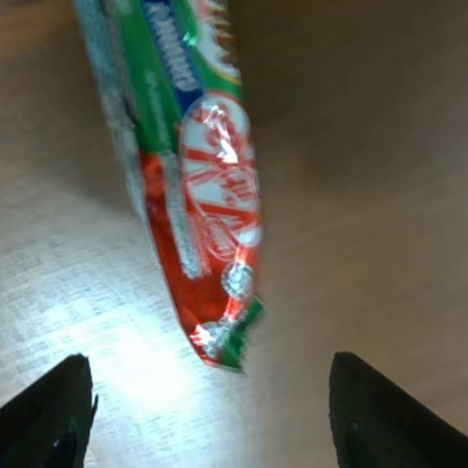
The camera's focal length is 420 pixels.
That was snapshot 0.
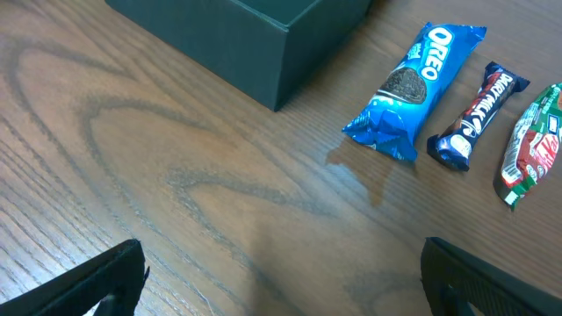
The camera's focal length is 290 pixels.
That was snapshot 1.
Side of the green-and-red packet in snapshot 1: right.
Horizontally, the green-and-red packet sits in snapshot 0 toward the left.
